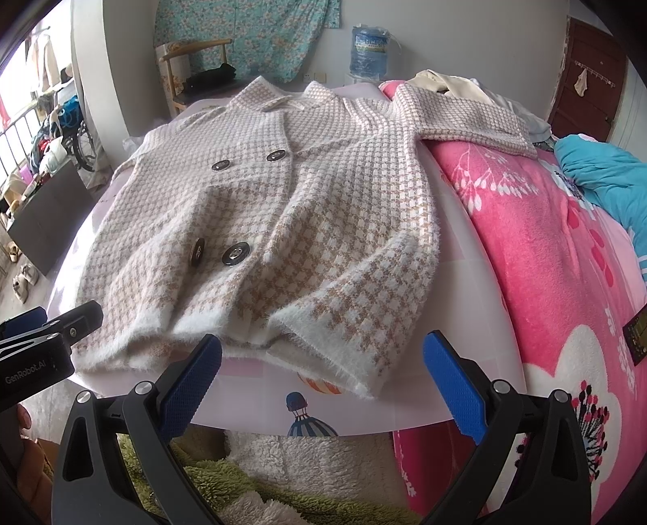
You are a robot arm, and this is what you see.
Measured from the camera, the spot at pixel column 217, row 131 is 39.8 centimeters away.
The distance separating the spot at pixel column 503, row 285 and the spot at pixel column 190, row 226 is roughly 34.8 centimeters.
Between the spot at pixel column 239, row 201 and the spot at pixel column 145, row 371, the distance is 20.6 centimeters.
